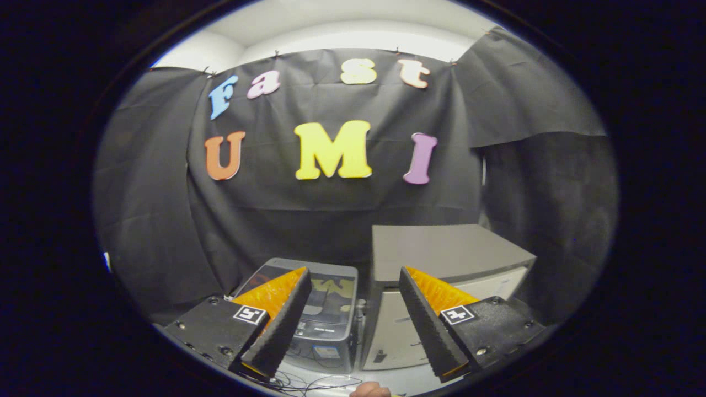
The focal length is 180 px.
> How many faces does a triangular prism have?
A triangular prism has five faces.
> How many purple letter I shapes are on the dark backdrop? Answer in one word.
One
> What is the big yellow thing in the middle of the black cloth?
It is a yellow letter M.
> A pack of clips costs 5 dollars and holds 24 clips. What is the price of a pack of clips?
A pack of clips costs 5 dollars.
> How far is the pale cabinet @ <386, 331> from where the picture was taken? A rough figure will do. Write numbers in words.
twenty-six centimetres
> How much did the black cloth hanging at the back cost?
I can't tell what the cloth cost from the photo.
